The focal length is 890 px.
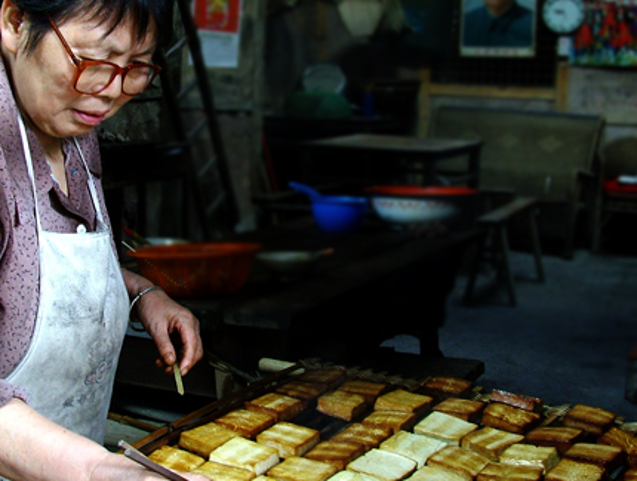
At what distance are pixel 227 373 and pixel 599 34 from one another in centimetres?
762

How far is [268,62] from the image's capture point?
28.3 feet

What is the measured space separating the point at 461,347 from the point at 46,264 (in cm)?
135

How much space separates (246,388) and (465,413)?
54cm

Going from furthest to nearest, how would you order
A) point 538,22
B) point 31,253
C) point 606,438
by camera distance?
point 538,22, point 606,438, point 31,253

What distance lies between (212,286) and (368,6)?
633cm

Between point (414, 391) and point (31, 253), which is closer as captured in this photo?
point (31, 253)

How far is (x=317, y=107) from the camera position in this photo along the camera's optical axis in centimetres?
825

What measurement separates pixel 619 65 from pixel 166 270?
7529mm

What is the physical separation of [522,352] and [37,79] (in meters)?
1.61

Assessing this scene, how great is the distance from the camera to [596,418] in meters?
2.20

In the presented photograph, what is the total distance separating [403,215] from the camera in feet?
15.5

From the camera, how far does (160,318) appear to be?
2089mm

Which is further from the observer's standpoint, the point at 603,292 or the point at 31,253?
the point at 603,292

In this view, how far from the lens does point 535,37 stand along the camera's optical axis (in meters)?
9.23

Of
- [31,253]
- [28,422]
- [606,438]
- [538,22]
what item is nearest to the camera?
[28,422]

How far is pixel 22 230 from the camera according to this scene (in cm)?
161

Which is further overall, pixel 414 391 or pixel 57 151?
pixel 414 391

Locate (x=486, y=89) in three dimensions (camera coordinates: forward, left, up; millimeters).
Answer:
(9586, -1777, 1603)

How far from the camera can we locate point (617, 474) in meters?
2.07

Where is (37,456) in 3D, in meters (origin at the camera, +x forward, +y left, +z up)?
(1.36, 0.43, -0.33)

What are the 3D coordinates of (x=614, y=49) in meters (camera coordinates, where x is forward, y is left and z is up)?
(8.96, -2.89, 1.88)

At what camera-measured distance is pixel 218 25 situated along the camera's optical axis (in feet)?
24.9
